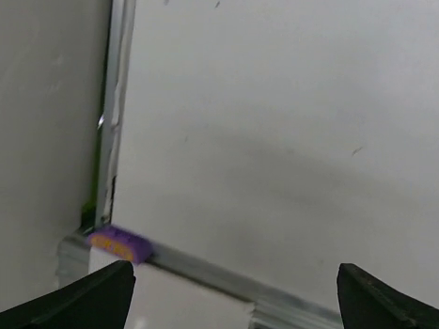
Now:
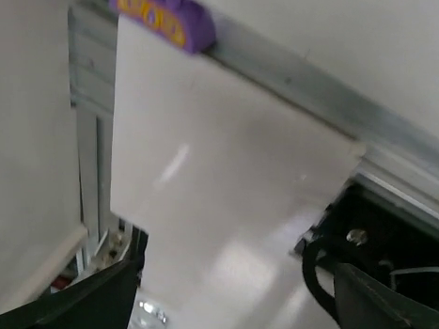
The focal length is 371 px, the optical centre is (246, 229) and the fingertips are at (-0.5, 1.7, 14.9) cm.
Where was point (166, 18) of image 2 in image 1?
[120, 247]
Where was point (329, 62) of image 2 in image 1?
[219, 261]
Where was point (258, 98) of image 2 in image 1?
[183, 283]
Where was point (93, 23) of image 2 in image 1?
[73, 250]
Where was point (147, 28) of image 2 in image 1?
[108, 252]
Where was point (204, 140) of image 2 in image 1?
[154, 313]
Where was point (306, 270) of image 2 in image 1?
out of view
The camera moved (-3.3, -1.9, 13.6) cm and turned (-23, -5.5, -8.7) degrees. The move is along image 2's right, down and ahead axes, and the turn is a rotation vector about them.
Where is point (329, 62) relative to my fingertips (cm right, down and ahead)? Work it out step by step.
Same point in image 1: (219, 261)
Lens distortion: small
With the camera's turn undone = (219, 261) rotated by (23, 5.5, 8.7) degrees = (262, 107)
Disparity in x = 262 − 329 = -67 px
Pixels from centre = 262 − 246 = 16 px
Depth = (focal length × move right − pixels from centre × move ahead) ÷ disparity = (371 × (-3.3) − 16 × 13.6) ÷ (-67) = (-1224.3 − 217.6) ÷ (-67) = -1441.9 ÷ (-67) = 21.5 cm
Right of the camera = (x − centre x) × depth ÷ focal length = (329 − 246) × 21.5 ÷ 371 = 4.8 cm
Down from the camera = (y − centre y) × depth ÷ focal length = (62 − 229) × 21.5 ÷ 371 = -9.7 cm
From the fingertips = (right, down, depth) − fingertips = (4.8, -9.7, 21.5) − (-0.5, 1.7, 14.9) = (5.3, -11.4, 6.6) cm
Between the fingers? no
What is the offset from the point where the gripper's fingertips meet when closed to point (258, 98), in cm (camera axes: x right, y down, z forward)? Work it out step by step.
Same point in image 1: (183, 283)
Lens distortion: small
With the camera's turn undone = (183, 283) rotated by (23, 5.5, 8.7) degrees = (222, 125)
Disparity in x = 222 − 258 = -36 px
Pixels from centre = 222 − 246 = -24 px
Depth = (focal length × move right − pixels from centre × move ahead) ÷ disparity = (371 × (-3.3) − (-24) × 13.6) ÷ (-36) = (-1224.3 − (-326.4)) ÷ (-36) = -897.9 ÷ (-36) = 24.9 cm
Right of the camera = (x − centre x) × depth ÷ focal length = (258 − 246) × 24.9 ÷ 371 = 0.8 cm
Down from the camera = (y − centre y) × depth ÷ focal length = (98 − 229) × 24.9 ÷ 371 = -8.8 cm
From the fingertips = (right, down, depth) − fingertips = (0.8, -8.8, 24.9) − (-0.5, 1.7, 14.9) = (1.3, -10.5, 10.0) cm
Between the fingers? no
